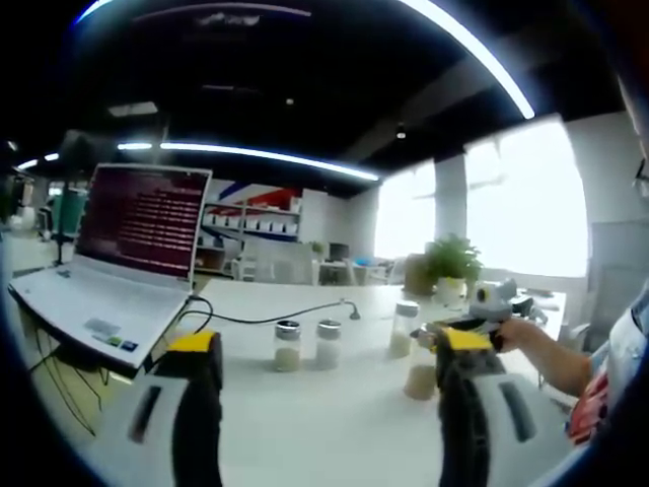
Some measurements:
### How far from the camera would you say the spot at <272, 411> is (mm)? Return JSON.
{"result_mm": 211}

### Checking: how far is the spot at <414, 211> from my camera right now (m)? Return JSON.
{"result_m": 3.522}

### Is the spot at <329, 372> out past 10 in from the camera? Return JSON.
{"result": true}

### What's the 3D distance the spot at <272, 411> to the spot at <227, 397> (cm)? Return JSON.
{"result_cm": 6.9}

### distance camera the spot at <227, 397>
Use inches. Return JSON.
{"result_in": 8.5}

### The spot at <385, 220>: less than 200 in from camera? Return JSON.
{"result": true}

